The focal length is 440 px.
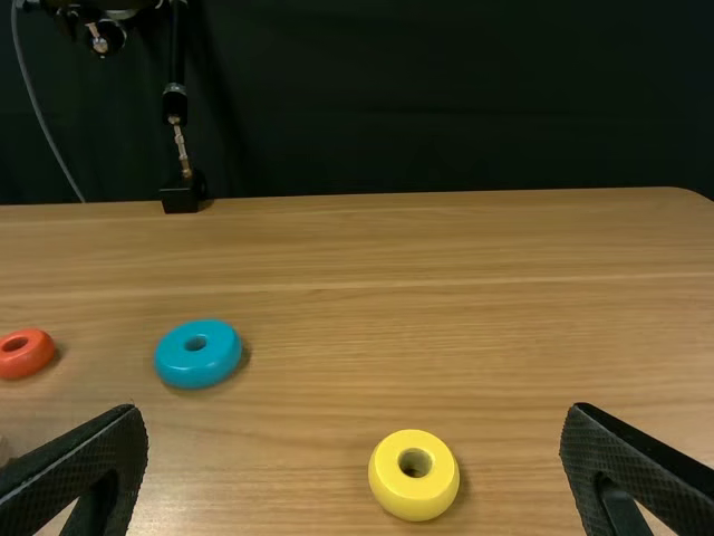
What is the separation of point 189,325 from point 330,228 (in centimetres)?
23.1

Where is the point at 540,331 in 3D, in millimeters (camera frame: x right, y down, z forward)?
(156, 50, 354)

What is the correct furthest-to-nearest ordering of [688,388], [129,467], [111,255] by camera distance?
[111,255]
[688,388]
[129,467]

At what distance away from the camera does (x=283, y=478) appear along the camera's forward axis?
0.821ft

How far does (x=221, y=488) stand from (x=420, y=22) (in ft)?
1.987

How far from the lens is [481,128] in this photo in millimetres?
656

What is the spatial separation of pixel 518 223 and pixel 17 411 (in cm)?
51.4

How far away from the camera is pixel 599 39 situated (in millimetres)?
586

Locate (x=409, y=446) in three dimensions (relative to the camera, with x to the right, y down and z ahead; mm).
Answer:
(34, 99, 243)

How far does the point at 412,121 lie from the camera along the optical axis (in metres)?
0.658

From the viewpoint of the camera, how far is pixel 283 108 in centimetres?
66.5

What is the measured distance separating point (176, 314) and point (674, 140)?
0.734 metres

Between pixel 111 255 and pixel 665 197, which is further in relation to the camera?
pixel 665 197

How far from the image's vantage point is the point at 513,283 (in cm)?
41.4

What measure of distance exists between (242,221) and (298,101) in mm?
231

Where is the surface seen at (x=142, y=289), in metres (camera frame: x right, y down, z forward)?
(-0.204, 0.020, 0.425)

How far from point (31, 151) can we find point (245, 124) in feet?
1.201

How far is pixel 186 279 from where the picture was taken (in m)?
0.439

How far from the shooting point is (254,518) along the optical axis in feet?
0.756

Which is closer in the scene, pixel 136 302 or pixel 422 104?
pixel 136 302

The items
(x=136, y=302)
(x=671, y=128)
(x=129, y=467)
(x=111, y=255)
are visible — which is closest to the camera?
(x=129, y=467)

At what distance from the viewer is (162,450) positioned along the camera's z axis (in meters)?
0.269

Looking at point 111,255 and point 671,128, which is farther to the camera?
point 671,128
